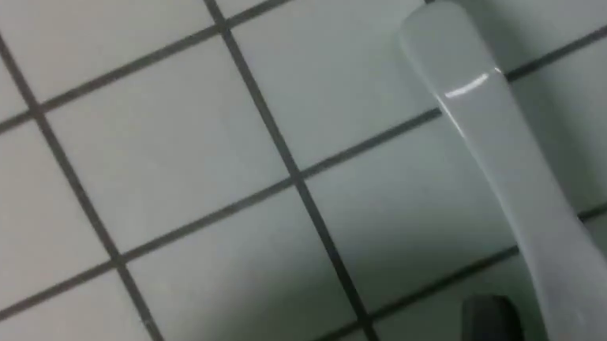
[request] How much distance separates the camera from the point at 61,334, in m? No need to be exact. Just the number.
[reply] 0.17
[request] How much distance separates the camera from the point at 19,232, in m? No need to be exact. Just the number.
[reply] 0.17
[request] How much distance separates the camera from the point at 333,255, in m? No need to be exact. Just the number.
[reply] 0.17
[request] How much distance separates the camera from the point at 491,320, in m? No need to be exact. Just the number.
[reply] 0.10
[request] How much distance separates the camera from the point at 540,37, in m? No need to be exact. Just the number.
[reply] 0.16
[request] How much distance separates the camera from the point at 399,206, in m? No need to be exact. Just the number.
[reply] 0.17
